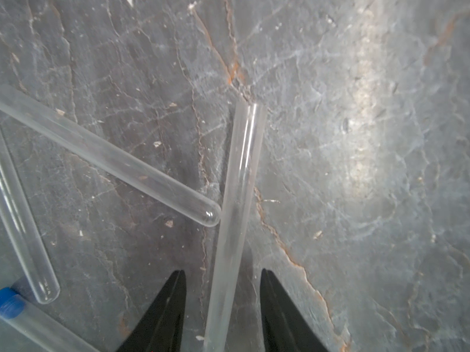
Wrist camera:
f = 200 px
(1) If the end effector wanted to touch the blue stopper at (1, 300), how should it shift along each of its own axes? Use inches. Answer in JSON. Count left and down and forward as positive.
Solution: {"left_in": 6.6, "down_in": 2.4, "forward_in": 1.2}
